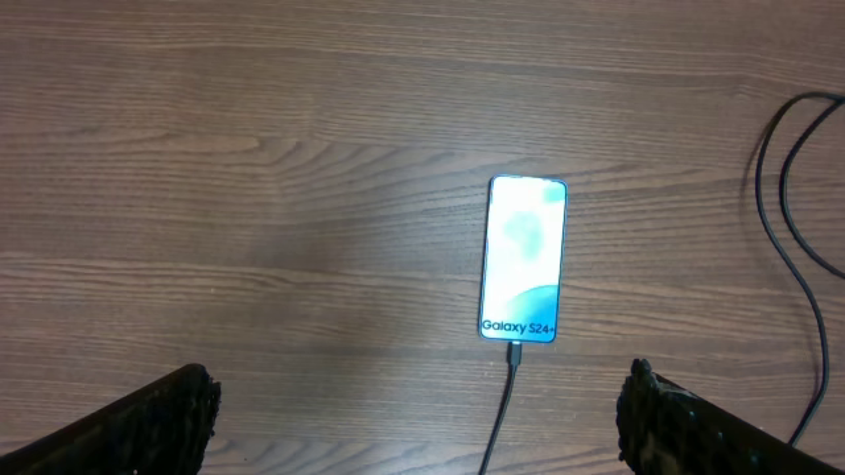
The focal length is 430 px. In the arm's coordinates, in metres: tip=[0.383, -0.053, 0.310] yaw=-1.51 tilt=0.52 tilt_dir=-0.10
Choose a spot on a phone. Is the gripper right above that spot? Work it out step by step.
Phone: at (526, 206)
Where the gripper would land: (391, 290)
Offset right in the picture: about 0.128 m
Offset up in the picture: about 0.082 m
Picture right, in the arm's axes = (cos(yaw), sin(yaw)) = (cos(-1.51), sin(-1.51)) = (0.061, -0.998)
Picture up, in the arm's axes = (-sin(yaw), cos(yaw)) = (0.998, 0.061)
Move = offset right * picture right + offset up * picture up = 0.128 * (0.061, -0.998) + 0.082 * (0.998, 0.061) = (0.090, -0.123) m
New position = tip + move = (0.383, -0.053) + (0.090, -0.123) = (0.473, -0.176) m
Length of the move = sqrt(0.090^2 + (-0.123)^2) = 0.152 m
Lined up (within 0.02 m)? 0.152 >= 0.02, so no
